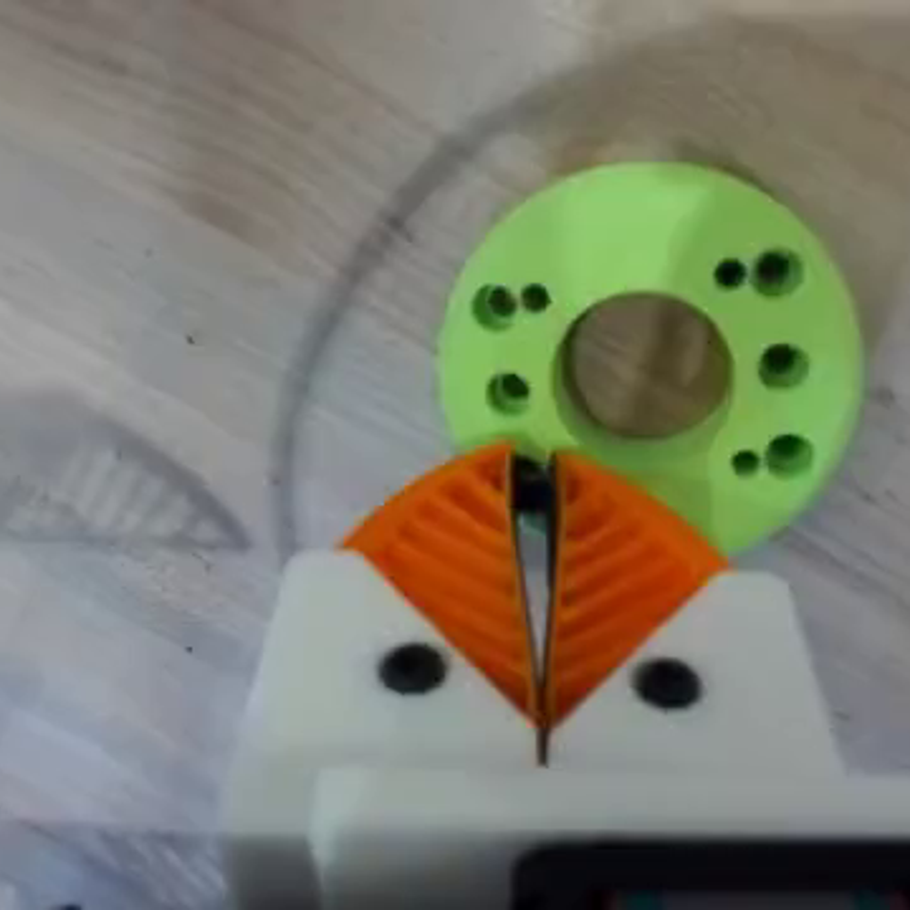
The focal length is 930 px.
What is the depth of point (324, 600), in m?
0.154
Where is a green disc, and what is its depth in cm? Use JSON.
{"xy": [638, 228], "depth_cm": 18.2}
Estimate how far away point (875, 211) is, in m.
0.197
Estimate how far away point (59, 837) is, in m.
0.287
